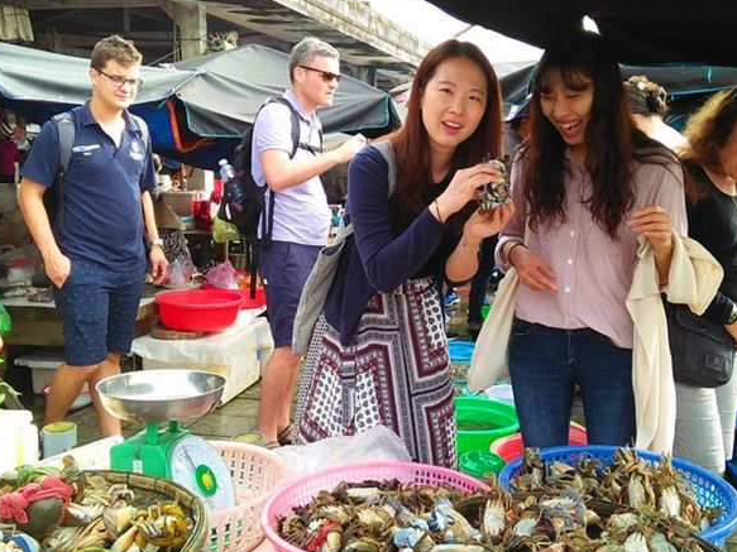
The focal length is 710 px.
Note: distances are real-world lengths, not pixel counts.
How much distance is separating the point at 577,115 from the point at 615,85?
0.53 ft

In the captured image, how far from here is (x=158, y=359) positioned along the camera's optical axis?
5.55m

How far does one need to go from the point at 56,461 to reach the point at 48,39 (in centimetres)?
1245

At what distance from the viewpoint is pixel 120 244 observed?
414cm

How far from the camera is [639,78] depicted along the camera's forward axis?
4.20 meters

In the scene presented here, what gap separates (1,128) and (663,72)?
5.05 meters

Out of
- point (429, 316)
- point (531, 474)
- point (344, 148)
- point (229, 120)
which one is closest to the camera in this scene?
point (531, 474)

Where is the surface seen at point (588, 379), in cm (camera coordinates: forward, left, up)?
(228, -71, -34)

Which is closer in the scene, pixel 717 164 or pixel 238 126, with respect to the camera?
pixel 717 164

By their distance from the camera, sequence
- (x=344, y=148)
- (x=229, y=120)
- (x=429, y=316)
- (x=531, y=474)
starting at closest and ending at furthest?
(x=531, y=474), (x=429, y=316), (x=344, y=148), (x=229, y=120)

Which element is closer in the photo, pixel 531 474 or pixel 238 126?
pixel 531 474

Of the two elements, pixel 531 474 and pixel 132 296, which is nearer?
pixel 531 474

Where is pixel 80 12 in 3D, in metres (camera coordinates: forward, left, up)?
(11.72, 4.58, 4.23)

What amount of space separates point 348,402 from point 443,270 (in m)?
0.54

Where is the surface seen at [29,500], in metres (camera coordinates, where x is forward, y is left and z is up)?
(1.62, 0.73, -0.49)

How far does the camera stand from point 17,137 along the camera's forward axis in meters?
7.55

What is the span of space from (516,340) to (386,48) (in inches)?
485

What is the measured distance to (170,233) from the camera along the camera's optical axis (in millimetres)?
6902

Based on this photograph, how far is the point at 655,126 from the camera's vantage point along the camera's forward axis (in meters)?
3.85

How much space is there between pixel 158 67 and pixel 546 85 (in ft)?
16.5

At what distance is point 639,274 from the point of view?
214 cm

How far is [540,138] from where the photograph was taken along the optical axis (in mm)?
2306

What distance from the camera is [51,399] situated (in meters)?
4.22
